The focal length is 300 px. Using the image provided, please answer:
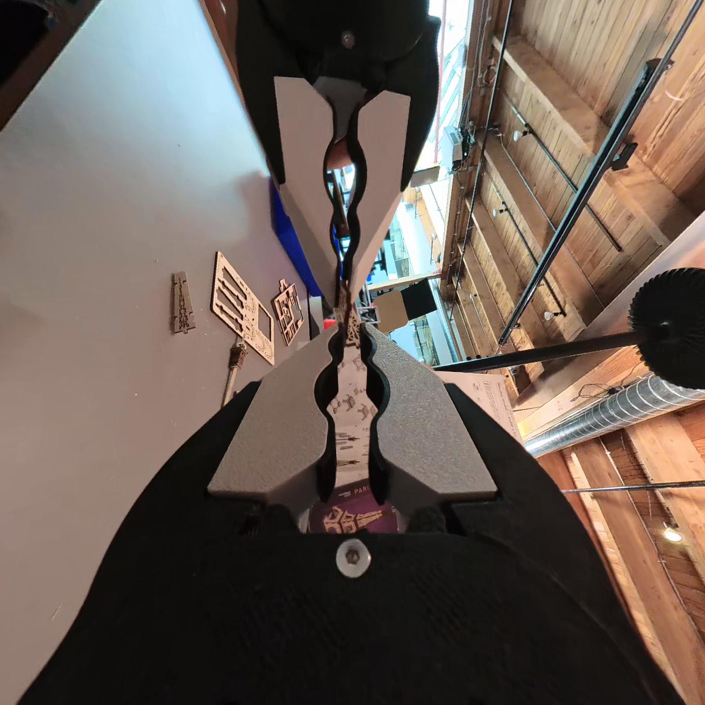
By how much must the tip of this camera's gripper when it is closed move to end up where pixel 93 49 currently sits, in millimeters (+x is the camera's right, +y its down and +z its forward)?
(-205, -225, 81)

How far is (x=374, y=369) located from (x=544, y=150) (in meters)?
5.195

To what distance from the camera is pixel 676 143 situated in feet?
7.685

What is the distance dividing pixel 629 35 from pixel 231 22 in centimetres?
393.8

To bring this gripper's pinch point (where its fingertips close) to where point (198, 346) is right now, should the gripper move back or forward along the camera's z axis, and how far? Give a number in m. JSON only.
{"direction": "forward", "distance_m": 0.140}

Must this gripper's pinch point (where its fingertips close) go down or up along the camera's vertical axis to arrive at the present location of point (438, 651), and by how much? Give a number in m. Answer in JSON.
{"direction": "down", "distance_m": 0.055}

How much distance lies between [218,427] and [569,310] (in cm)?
496.4

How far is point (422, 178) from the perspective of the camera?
347.2cm

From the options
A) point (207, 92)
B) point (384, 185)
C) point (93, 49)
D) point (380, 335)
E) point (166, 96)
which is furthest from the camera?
point (207, 92)

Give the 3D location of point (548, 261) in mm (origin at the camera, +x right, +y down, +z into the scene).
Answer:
(2392, -1108, 3605)

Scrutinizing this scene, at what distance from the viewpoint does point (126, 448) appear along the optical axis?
7.70 inches

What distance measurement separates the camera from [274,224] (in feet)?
2.086

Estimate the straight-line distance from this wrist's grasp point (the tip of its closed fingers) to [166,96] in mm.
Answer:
376

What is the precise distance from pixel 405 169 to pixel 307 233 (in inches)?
2.29

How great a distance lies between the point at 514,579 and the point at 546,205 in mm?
5252

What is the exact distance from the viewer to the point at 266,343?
459 mm

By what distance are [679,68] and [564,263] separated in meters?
1.830

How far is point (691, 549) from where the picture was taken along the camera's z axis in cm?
244.6

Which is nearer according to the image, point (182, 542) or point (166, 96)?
point (182, 542)

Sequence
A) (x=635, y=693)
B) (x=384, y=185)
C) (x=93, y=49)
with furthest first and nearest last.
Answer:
1. (x=93, y=49)
2. (x=384, y=185)
3. (x=635, y=693)

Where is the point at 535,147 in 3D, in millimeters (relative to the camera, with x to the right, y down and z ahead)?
(2527, -2831, 4076)

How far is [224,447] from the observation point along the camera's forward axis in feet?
0.240

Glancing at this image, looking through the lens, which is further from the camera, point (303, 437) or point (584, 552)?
point (303, 437)

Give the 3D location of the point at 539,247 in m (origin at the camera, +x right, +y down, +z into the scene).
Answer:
(2.499, -1.405, 3.952)

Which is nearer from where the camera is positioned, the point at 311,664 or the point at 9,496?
the point at 311,664

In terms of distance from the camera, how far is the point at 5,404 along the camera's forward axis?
0.457 ft

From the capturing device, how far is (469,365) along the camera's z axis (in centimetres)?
106.1
